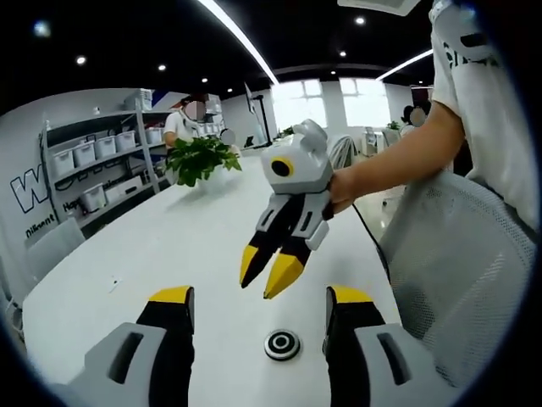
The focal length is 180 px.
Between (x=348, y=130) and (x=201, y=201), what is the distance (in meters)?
5.663

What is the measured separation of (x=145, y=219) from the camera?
0.682 m

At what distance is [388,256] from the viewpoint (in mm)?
280

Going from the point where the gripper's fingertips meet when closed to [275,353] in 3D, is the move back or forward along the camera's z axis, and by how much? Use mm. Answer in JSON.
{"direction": "forward", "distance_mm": 39}

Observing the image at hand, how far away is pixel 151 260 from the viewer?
384 mm

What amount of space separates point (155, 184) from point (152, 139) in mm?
688

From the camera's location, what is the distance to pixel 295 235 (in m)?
0.183

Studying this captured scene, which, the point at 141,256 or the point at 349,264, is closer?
the point at 349,264

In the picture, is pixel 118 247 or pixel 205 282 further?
pixel 118 247

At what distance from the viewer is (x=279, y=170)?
200mm

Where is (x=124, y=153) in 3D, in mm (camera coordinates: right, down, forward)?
(-1741, -644, 1596)

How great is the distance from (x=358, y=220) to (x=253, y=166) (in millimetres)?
1022

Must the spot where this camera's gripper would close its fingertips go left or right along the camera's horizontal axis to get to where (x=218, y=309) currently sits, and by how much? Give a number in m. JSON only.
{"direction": "left", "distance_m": 0.080}

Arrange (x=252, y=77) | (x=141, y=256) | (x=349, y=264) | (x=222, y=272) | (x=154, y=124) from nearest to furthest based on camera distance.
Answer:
(x=349, y=264) → (x=222, y=272) → (x=141, y=256) → (x=154, y=124) → (x=252, y=77)

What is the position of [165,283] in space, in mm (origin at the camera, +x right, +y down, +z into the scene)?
(-211, 159, 305)

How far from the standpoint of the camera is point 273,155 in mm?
191

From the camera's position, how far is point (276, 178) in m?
0.213

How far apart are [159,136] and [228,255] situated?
2716 mm

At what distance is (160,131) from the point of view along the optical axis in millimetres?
2244

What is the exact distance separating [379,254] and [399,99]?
686.3 centimetres

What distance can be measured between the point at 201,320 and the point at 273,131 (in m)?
5.864

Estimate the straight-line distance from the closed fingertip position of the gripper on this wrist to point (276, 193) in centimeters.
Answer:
15.1

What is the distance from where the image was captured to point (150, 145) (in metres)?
2.053

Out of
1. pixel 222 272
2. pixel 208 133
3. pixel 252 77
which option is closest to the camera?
pixel 222 272

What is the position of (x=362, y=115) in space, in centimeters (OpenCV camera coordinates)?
(306.8, -294.8, 467.5)

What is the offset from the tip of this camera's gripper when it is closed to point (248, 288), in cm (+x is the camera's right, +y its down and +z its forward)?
(-3.5, 8.0, 16.6)

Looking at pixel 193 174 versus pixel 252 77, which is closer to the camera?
pixel 193 174
